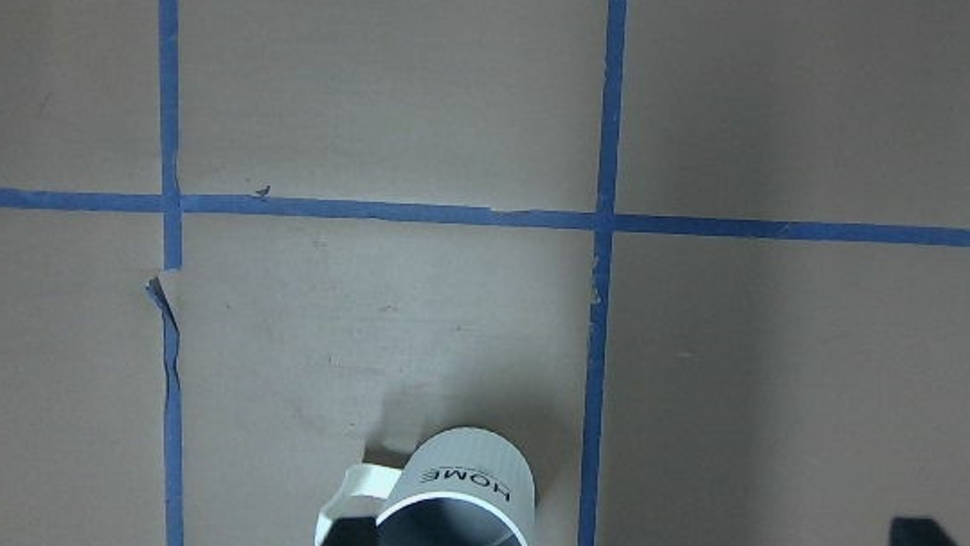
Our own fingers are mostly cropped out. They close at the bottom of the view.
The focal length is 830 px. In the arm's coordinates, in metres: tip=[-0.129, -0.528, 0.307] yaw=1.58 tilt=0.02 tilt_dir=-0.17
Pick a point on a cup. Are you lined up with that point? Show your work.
Cup: at (456, 516)
Spot straight below the gripper: (586, 273)
Gap right in the picture ~ -0.077 m
Gap up in the picture ~ -0.140 m
Picture right, in the arm's axes = (cos(yaw), sin(yaw)) = (cos(1.58), sin(1.58)) = (-0.009, 1.000)
Picture up, in the arm's axes = (-sin(yaw), cos(yaw)) = (-1.000, -0.009)
Move = gap right * picture right + gap up * picture up = -0.077 * (-0.009, 1.000) + (-0.140) * (-1.000, -0.009) = (0.141, -0.076) m
New position = tip + move = (-0.129, -0.528) + (0.141, -0.076) = (0.012, -0.604) m
Length of the move = sqrt(0.141**2 + (-0.076)**2) = 0.160 m
Lined up (within 0.02 m)? 0.160 >= 0.02, so no
